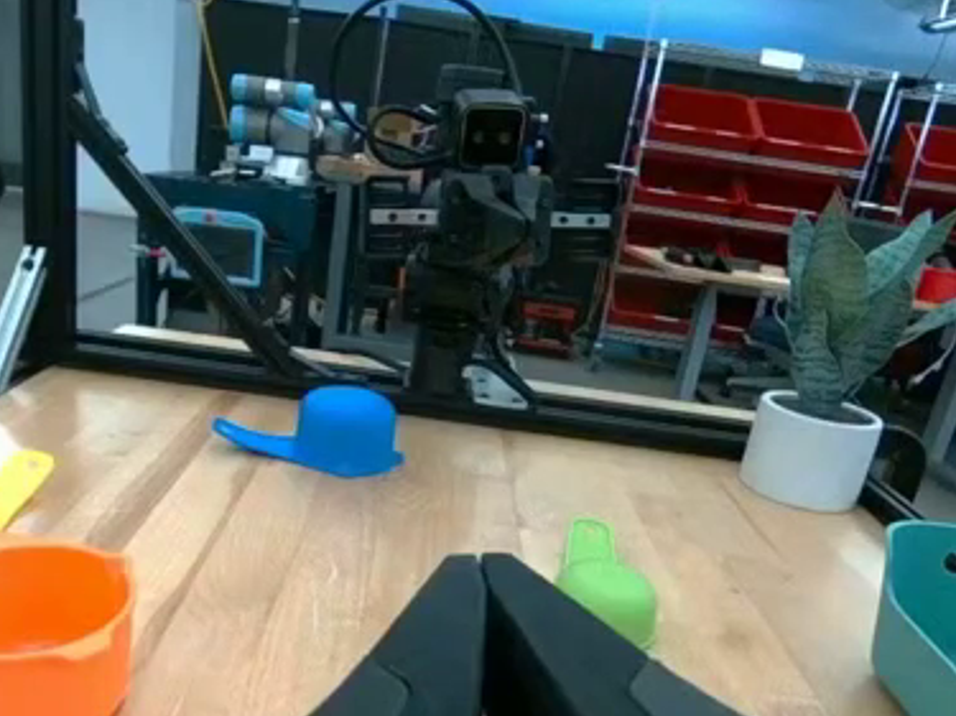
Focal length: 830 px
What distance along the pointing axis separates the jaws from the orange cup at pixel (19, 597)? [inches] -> 8.2 in
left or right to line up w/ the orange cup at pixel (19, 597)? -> left
